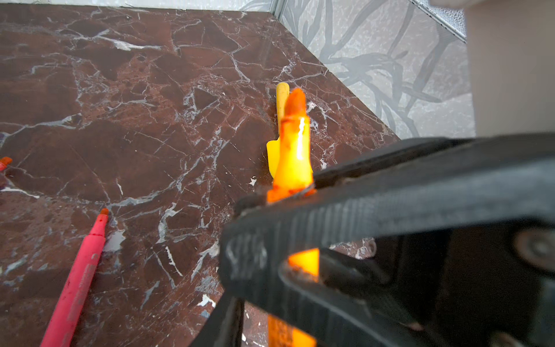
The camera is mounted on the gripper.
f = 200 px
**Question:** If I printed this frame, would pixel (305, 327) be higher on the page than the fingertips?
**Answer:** No

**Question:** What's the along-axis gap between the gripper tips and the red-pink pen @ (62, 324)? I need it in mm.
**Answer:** 20 mm

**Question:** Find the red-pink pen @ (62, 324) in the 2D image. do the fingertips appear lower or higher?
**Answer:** Higher

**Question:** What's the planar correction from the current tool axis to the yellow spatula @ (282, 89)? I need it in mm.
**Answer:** Right: 15 mm; up: 55 mm

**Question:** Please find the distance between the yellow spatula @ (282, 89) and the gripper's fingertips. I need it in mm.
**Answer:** 323 mm

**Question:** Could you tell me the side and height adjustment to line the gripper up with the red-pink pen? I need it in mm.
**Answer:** Left: 154 mm; down: 68 mm

